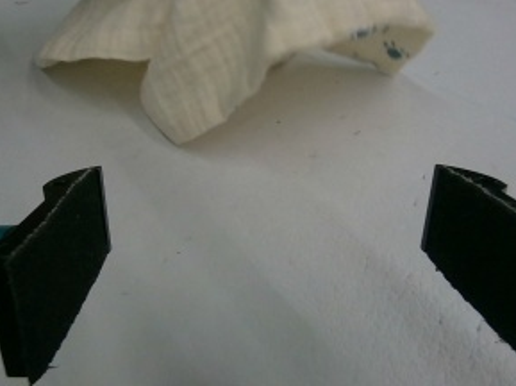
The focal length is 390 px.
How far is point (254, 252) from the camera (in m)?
0.17
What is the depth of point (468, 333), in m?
0.14
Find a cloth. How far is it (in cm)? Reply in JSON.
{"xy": [209, 15], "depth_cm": 18.9}
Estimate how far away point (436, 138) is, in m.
0.21
